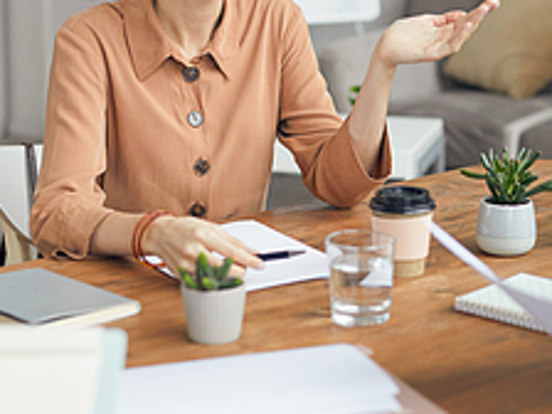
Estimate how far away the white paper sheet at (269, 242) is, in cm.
162.9
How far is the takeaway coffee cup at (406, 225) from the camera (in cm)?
160.7
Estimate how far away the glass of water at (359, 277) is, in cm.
141.8
